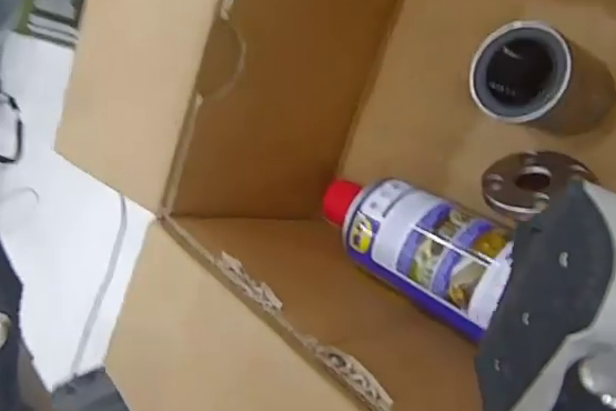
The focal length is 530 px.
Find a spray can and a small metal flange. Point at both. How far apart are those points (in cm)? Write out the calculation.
Spray can: at (427, 253), depth ≈ 30.5 cm
Small metal flange: at (533, 181), depth ≈ 30.6 cm
Offset across the image ≈ 7.6 cm
Depth offset = 30.6 - 30.5 = 0.1 cm
Total distance = √(offset across the image² + depth offset²) = √(7.6² + 0.1²) = 7.6 cm
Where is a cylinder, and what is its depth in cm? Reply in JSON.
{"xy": [538, 77], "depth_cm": 27.9}
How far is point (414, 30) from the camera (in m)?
0.394
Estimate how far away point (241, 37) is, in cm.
33.7
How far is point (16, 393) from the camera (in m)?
0.080
